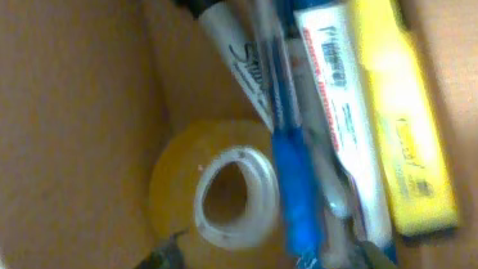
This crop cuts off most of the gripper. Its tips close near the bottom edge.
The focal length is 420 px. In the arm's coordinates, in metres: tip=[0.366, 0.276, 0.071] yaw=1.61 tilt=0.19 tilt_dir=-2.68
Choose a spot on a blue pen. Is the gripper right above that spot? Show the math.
Blue pen: pixel (292, 160)
Spot straight below the gripper: (280, 171)
Offset right in the picture ≈ 0.004 m
Offset up in the picture ≈ 0.005 m
Picture right, in the arm's axes = (cos(yaw), sin(yaw)) = (cos(1.61), sin(1.61)) = (-0.039, 0.999)
Picture up, in the arm's axes = (-sin(yaw), cos(yaw)) = (-0.999, -0.039)
Move = offset right × picture right + offset up × picture up = 0.004 × (-0.039, 0.999) + 0.005 × (-0.999, -0.039) = (-0.005, 0.004) m
Goal = tip + move = (0.366, 0.276) + (-0.005, 0.004) = (0.361, 0.280) m
Length of the move = √((-0.005)² + 0.004²) = 0.006 m
Lined up (within 0.02 m)? 0.006 < 0.02, so yes
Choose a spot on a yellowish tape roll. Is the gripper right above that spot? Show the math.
Yellowish tape roll: pixel (215, 197)
Spot straight below the gripper: (280, 171)
Offset right in the picture ≈ -0.023 m
Offset up in the picture ≈ -0.012 m
Picture right, in the arm's axes = (cos(yaw), sin(yaw)) = (cos(1.61), sin(1.61)) = (-0.039, 0.999)
Picture up, in the arm's axes = (-sin(yaw), cos(yaw)) = (-0.999, -0.039)
Move = offset right × picture right + offset up × picture up = -0.023 × (-0.039, 0.999) + (-0.012) × (-0.999, -0.039) = (0.013, -0.023) m
Goal = tip + move = (0.366, 0.276) + (0.013, -0.023) = (0.379, 0.253) m
Length of the move = √(0.013² + (-0.023)²) = 0.026 m
Lined up (within 0.02 m)? 0.026 ≥ 0.02, so no
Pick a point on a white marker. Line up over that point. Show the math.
White marker: pixel (337, 97)
Spot straight below the gripper: (280, 171)
Offset right in the picture ≈ 0.018 m
Offset up in the picture ≈ 0.026 m
Picture right, in the arm's axes = (cos(yaw), sin(yaw)) = (cos(1.61), sin(1.61)) = (-0.039, 0.999)
Picture up, in the arm's axes = (-sin(yaw), cos(yaw)) = (-0.999, -0.039)
Move = offset right × picture right + offset up × picture up = 0.018 × (-0.039, 0.999) + 0.026 × (-0.999, -0.039) = (-0.027, 0.017) m
Goal = tip + move = (0.366, 0.276) + (-0.027, 0.017) = (0.339, 0.293) m
Length of the move = √((-0.027)² + 0.017²) = 0.032 m
Lined up already (within 0.02 m)? 0.032 ≥ 0.02, so no
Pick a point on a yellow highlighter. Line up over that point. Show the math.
Yellow highlighter: pixel (401, 121)
Spot straight below the gripper: (280, 171)
Offset right in the picture ≈ 0.043 m
Offset up in the picture ≈ 0.015 m
Picture right, in the arm's axes = (cos(yaw), sin(yaw)) = (cos(1.61), sin(1.61)) = (-0.039, 0.999)
Picture up, in the arm's axes = (-sin(yaw), cos(yaw)) = (-0.999, -0.039)
Move = offset right × picture right + offset up × picture up = 0.043 × (-0.039, 0.999) + 0.015 × (-0.999, -0.039) = (-0.017, 0.042) m
Goal = tip + move = (0.366, 0.276) + (-0.017, 0.042) = (0.349, 0.318) m
Length of the move = √((-0.017)² + 0.042²) = 0.045 m
Lined up already (within 0.02 m)? 0.045 ≥ 0.02, so no
